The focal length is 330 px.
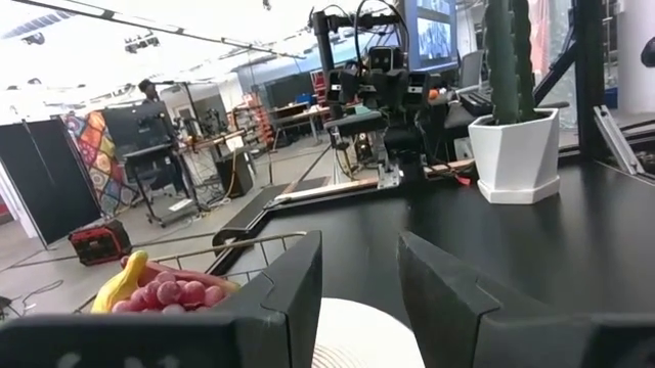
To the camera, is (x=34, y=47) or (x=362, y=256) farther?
(x=34, y=47)

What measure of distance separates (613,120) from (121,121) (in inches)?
165.79

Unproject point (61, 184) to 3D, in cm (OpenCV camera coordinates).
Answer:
(-310.8, -2.9, 379.5)

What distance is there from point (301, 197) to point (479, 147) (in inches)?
13.57

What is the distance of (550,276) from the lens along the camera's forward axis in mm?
309

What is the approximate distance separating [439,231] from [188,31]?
510.9 cm

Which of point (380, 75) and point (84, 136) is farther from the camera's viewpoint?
point (84, 136)

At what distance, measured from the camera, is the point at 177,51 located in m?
4.533

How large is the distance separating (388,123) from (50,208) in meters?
4.434

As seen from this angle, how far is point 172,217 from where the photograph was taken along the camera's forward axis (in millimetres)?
3289

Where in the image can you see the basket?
(221, 254)

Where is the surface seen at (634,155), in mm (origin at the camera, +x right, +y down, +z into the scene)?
(462, -47, 499)

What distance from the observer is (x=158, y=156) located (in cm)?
383.0

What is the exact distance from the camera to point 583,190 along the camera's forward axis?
43.1 centimetres

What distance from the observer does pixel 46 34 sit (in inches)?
150.42

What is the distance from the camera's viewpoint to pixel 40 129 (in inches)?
144.47

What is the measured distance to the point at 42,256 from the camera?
10.625ft

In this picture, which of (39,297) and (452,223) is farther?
(39,297)
